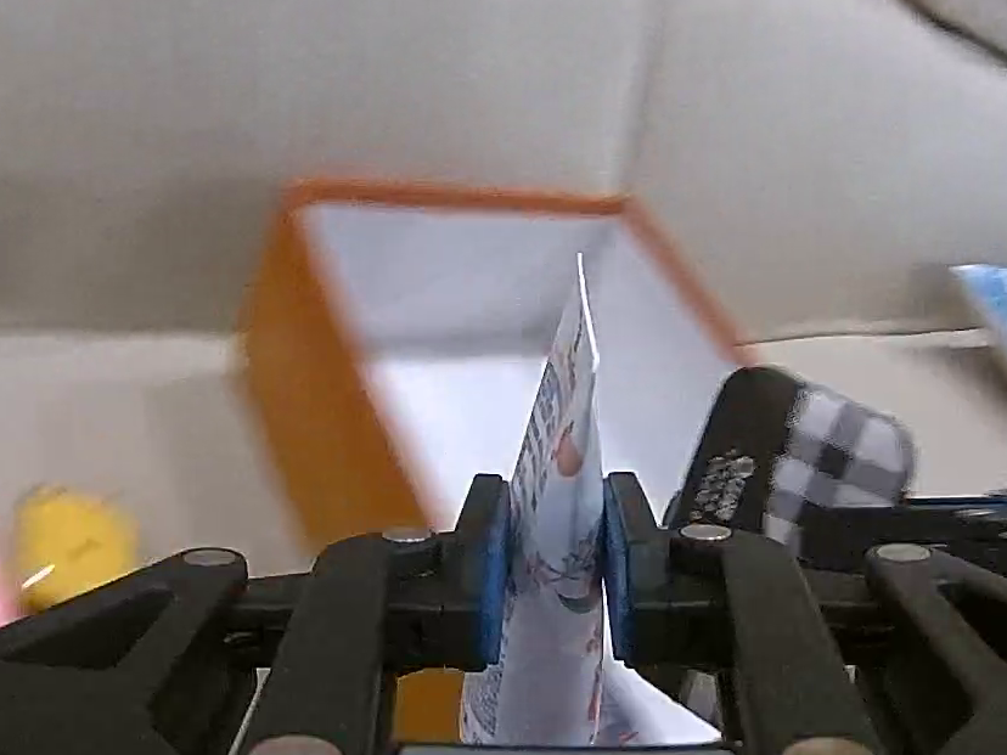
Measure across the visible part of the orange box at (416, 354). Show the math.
Real span ≈ 25.1 cm
Opposite edges: (245, 373), (728, 322)
Apparent span = √((728 − 245)² + (373 − 322)²) = 486 px
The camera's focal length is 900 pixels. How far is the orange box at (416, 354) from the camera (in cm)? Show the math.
Distance from the camera = focal length × real span / apparent span = 900 × 25.1 / 486 = 46.5 cm
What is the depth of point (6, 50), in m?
0.36
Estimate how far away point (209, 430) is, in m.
0.42
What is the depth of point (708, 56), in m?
0.62
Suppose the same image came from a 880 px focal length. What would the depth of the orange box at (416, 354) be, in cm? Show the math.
Distance from the camera = focal length × real span / apparent span = 880 × 25.1 / 486 = 45.4 cm
